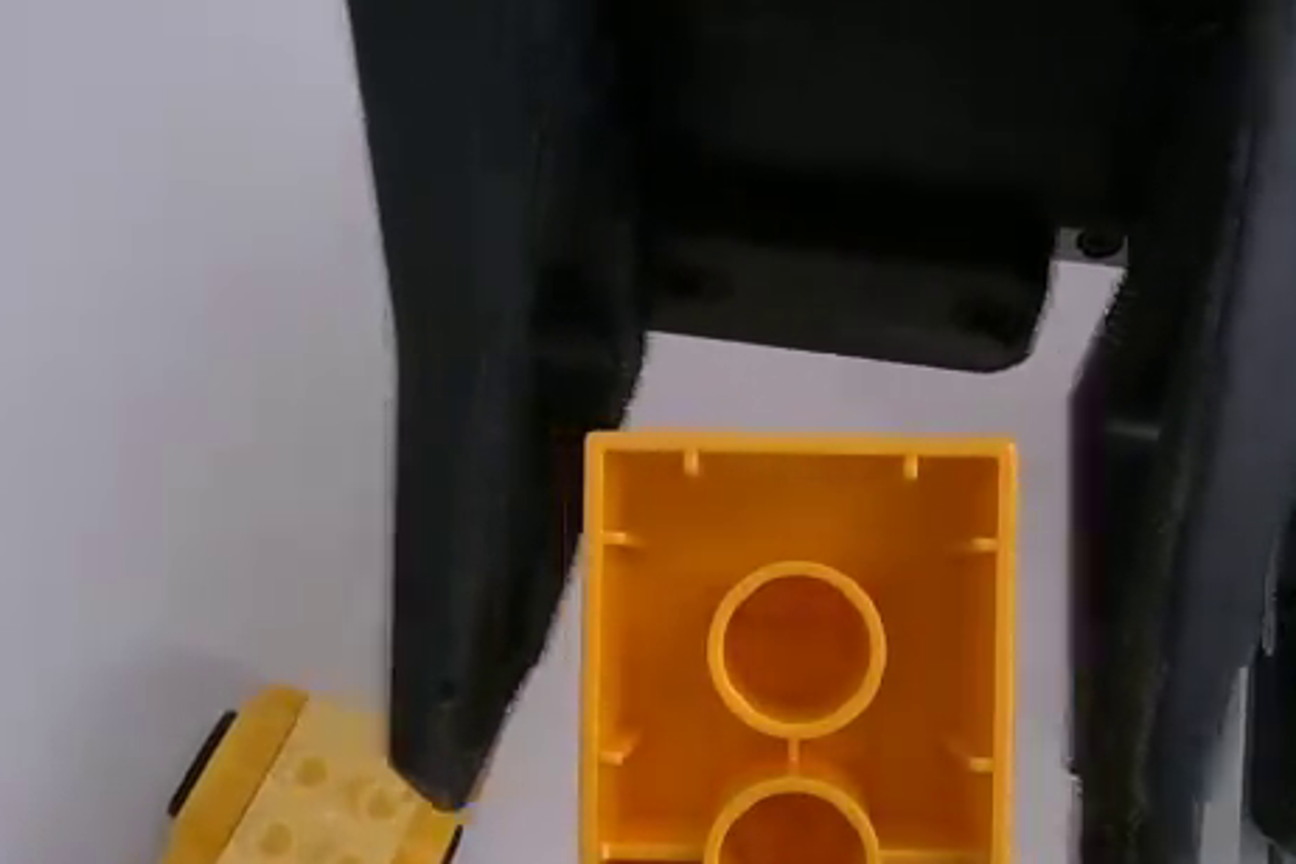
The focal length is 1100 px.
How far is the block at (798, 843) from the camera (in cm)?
8.2
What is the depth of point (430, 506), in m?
0.09
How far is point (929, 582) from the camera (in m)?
0.09
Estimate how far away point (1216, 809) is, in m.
0.40
